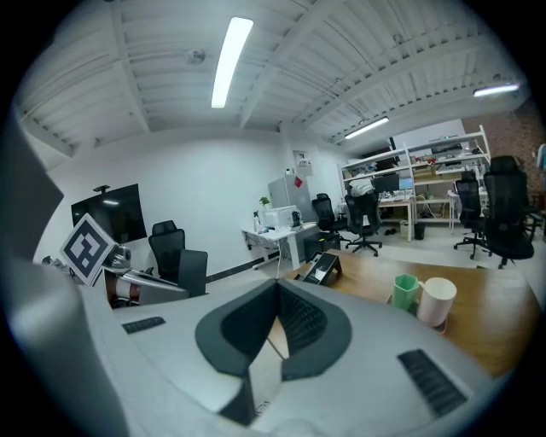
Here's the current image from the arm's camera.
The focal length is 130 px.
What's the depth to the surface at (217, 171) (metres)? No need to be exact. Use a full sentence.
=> In camera coordinates, the surface at (217, 171) has a depth of 1.94 metres.
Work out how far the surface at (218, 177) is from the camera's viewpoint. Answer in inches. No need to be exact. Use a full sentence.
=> In camera coordinates, the surface at (218, 177) has a depth of 77 inches.
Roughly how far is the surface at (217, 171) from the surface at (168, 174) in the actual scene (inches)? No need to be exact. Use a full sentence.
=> In the real scene, the surface at (217, 171) and the surface at (168, 174) are separated by 31 inches, point to point.
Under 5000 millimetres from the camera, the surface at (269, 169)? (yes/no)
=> yes
